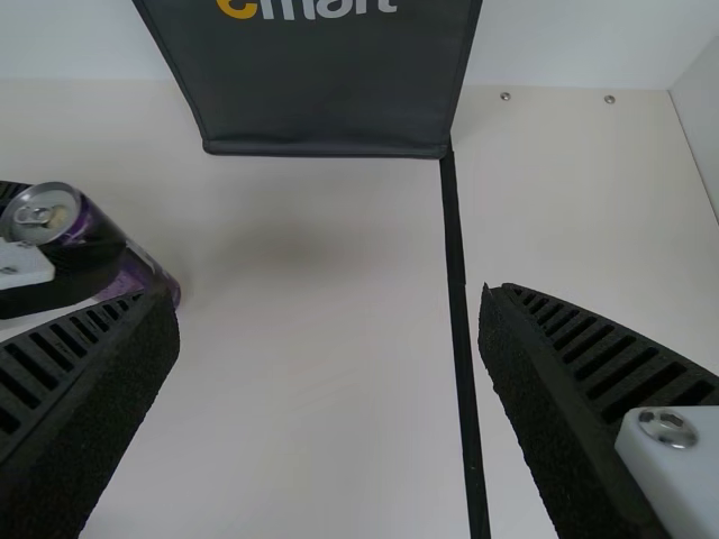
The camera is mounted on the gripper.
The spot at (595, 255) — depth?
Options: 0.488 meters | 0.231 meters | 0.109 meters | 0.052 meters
0.488 meters
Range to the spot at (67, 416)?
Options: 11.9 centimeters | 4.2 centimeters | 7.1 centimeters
7.1 centimeters
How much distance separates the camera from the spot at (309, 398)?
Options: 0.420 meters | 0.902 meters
0.420 meters
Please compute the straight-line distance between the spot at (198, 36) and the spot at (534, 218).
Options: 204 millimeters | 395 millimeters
395 millimeters
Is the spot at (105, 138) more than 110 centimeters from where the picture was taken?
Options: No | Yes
No
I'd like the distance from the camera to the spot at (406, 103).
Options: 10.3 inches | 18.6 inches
18.6 inches
